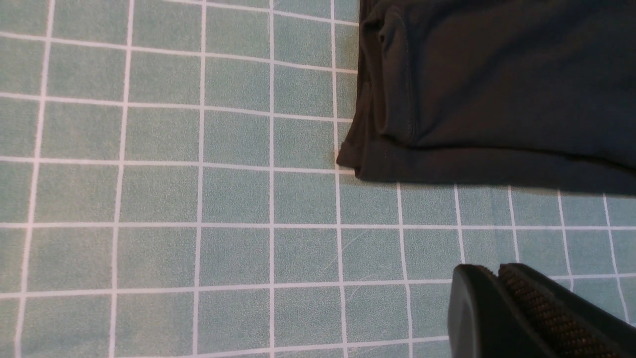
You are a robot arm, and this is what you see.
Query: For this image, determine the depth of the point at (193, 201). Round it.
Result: 0.29 m.
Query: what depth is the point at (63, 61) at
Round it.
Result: 0.29 m.
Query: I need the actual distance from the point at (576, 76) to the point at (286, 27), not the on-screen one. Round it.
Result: 0.23 m.
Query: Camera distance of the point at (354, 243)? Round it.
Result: 0.32 m.
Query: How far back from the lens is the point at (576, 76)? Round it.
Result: 0.36 m.
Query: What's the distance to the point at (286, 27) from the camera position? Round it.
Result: 0.33 m.
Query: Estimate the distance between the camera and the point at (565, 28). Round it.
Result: 0.36 m.
